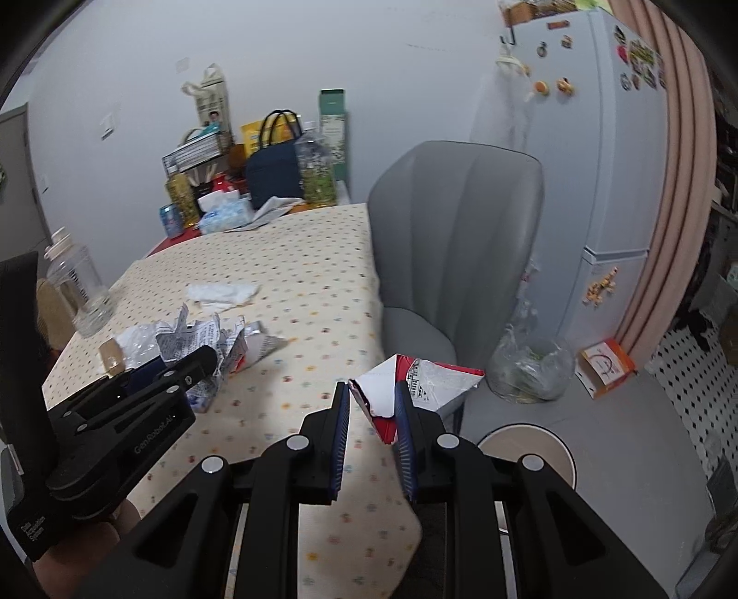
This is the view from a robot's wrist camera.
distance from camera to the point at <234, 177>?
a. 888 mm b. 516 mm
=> a
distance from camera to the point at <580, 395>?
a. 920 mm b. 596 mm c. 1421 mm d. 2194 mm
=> a
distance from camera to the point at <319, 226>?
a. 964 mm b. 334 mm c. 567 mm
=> c
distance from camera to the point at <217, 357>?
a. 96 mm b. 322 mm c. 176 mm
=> c
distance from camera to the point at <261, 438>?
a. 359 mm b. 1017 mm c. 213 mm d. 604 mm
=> c
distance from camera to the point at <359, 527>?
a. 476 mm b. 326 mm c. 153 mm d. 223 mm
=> c
